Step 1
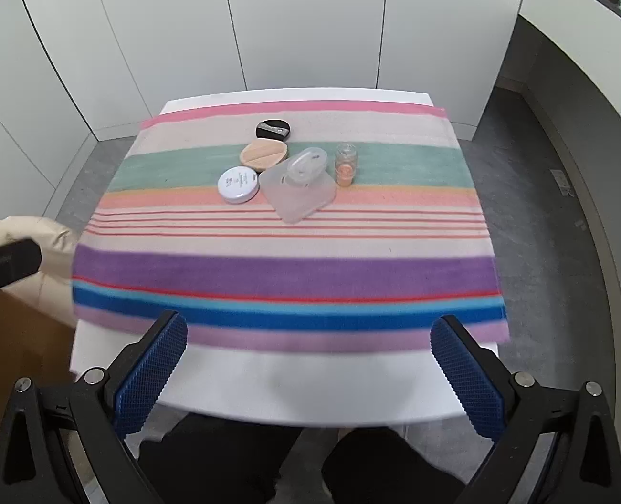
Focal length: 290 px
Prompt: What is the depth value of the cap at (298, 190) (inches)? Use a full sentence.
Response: In camera coordinates, the cap at (298, 190) has a depth of 14.0 inches.

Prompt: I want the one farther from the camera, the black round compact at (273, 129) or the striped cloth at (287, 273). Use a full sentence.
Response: Checking the black round compact at (273, 129) against the striped cloth at (287, 273), the farther from the camera turns out to be the black round compact.

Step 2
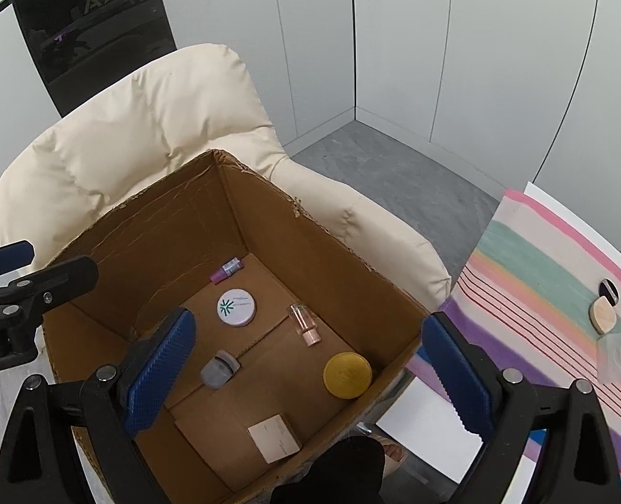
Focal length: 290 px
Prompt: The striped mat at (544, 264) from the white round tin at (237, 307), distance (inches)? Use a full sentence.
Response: The striped mat at (544, 264) and the white round tin at (237, 307) sit about 19.6 inches from each other.

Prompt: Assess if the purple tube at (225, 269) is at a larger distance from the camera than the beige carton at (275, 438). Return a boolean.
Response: true

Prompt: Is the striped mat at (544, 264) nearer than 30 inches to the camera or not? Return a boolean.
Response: true

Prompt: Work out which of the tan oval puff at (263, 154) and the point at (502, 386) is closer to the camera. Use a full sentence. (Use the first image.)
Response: When the tan oval puff at (263, 154) and the point at (502, 386) are compared by distance to the camera, the closer is the point at (502, 386).

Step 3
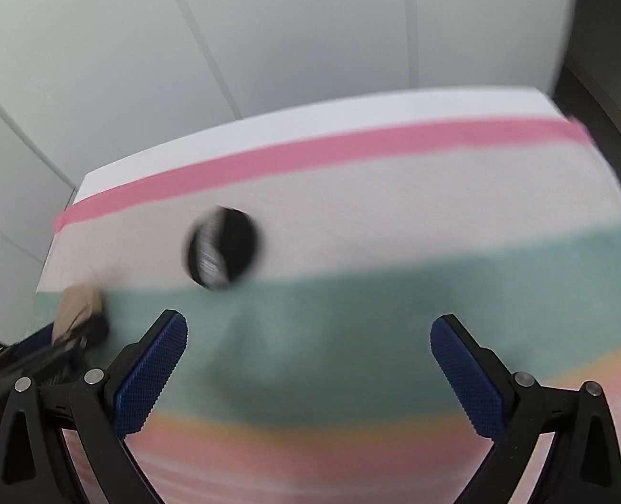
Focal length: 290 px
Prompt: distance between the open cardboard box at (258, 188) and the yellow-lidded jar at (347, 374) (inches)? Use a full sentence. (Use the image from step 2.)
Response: The yellow-lidded jar at (347, 374) lies at a distance from the open cardboard box at (258, 188) of about 8.8 inches.

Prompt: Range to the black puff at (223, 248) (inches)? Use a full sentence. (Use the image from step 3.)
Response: The image puts the black puff at (223, 248) at a depth of 6.8 inches.

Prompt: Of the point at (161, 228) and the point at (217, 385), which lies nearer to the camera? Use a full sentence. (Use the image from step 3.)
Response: Comparing the point at (161, 228) with the point at (217, 385), the nearer to the camera is the point at (217, 385).

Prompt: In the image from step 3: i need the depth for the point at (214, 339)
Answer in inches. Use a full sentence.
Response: By my estimate, the point at (214, 339) is 6.5 inches from the camera.

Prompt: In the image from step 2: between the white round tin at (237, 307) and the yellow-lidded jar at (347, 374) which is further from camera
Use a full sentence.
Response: Between the white round tin at (237, 307) and the yellow-lidded jar at (347, 374), the more distant from the lens is the white round tin.

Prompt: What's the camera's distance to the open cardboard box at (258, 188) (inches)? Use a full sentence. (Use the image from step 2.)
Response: Measured from the camera, the open cardboard box at (258, 188) is 11.2 inches away.

